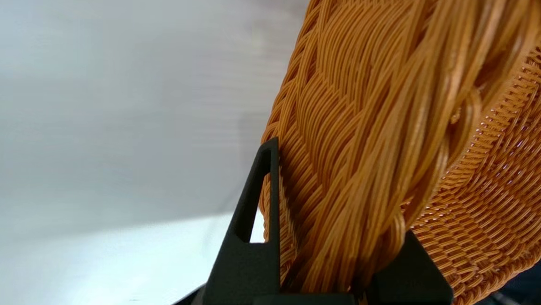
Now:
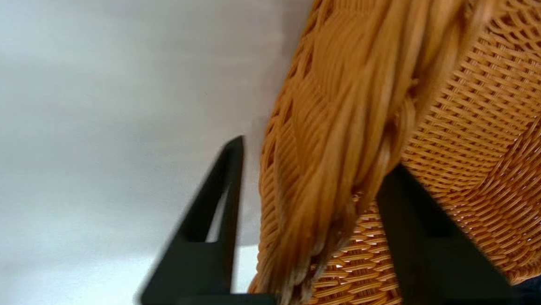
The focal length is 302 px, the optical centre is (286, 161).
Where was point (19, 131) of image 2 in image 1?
[129, 58]
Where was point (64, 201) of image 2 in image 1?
[150, 119]
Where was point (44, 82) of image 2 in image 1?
[148, 19]
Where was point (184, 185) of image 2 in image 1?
[229, 108]
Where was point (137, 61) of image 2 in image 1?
[205, 5]
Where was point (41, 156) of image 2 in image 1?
[140, 78]
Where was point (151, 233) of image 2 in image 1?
[205, 152]
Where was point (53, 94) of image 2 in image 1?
[153, 29]
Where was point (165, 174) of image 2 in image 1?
[217, 98]
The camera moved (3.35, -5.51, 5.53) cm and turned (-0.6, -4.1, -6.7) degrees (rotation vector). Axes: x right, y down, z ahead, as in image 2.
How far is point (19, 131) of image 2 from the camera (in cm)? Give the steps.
Same point in image 1: (129, 58)
Lens distortion: small
Corrected for the turn = (129, 58) rotated by (0.6, 4.1, 6.7) degrees = (168, 42)
Parallax in x = 168 - 19 = 149 px
Pixels from centre = 168 - 286 = -118 px
Depth = (focal length * move right - pixels from centre * move ahead) / parallax = (302 * 3.35 - (-118) * 5.53) / 149 = (1011.7 - (-652.54)) / 149 = 1664.24 / 149 = 11.2 cm
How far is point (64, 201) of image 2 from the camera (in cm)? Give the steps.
Same point in image 1: (150, 119)
Lens distortion: small
Corrected for the turn = (150, 119) rotated by (0.6, 4.1, 6.7) degrees = (181, 103)
Parallax in x = 181 - 64 = 117 px
Pixels from centre = 181 - 286 = -105 px
Depth = (focal length * move right - pixels from centre * move ahead) / parallax = (302 * 3.35 - (-105) * 5.53) / 117 = (1011.7 - (-580.65)) / 117 = 1592.35 / 117 = 13.6 cm
